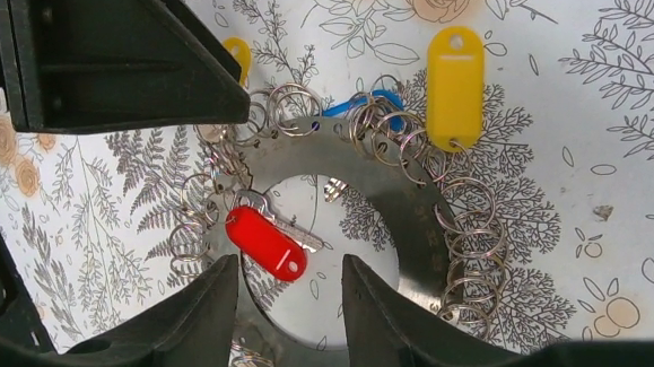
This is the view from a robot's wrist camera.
What's your best estimate of how long the red key is?
~5.0 centimetres.
